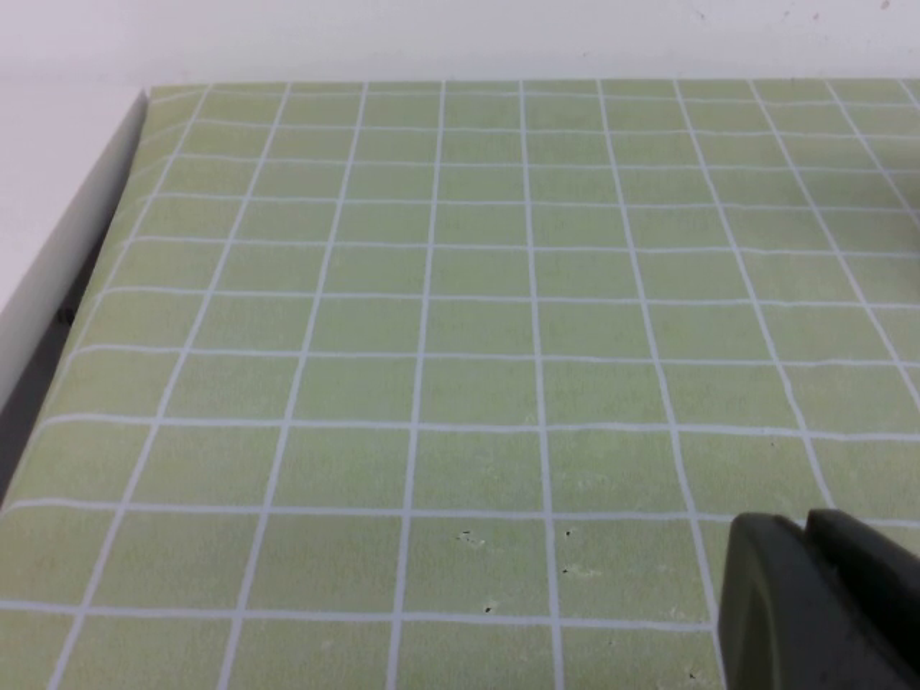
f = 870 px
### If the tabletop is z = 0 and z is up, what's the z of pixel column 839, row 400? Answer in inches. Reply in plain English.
Relative to the tabletop, the height of pixel column 839, row 400 is 0.0in.

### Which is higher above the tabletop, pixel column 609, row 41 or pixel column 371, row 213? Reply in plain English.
The one that's higher is pixel column 609, row 41.

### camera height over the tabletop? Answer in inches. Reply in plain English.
The lens's height over the tabletop is 9.8in.

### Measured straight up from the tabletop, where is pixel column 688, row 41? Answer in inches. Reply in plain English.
Measured up from the tabletop, pixel column 688, row 41 is at 0.8in.

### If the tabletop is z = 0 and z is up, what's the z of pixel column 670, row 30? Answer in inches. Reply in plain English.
Pixel column 670, row 30 is 1.1in above the tabletop.

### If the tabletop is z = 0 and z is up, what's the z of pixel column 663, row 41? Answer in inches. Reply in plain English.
Relative to the tabletop, the height of pixel column 663, row 41 is 0.8in.

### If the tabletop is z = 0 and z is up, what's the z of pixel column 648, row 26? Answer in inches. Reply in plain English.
Relative to the tabletop, the height of pixel column 648, row 26 is 1.2in.

